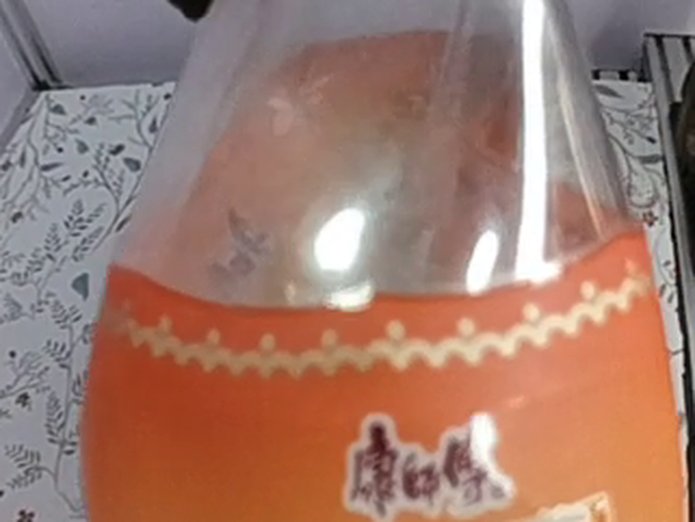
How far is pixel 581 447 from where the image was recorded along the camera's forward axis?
0.156ft

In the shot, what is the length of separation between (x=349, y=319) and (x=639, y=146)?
639mm

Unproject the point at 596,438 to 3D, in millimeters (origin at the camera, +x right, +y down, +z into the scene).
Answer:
(17, 12, 48)

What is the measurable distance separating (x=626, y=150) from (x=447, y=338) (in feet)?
2.068

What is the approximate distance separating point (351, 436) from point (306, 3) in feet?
0.116

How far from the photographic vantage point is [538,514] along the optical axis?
1.82 inches

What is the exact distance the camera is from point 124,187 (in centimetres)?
70.8

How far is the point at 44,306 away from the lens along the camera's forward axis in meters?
0.633

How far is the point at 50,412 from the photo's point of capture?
563mm

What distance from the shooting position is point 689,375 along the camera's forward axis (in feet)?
1.585

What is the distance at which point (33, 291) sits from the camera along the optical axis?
0.647 m

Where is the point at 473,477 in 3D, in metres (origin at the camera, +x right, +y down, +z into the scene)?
(0.008, 0.014, 0.046)

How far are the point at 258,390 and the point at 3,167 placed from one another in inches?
32.43

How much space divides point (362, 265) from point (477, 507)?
18 millimetres

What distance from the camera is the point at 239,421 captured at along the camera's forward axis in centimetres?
4.9

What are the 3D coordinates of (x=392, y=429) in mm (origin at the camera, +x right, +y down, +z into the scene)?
(3, 11, 47)

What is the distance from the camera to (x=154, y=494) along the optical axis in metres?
0.053
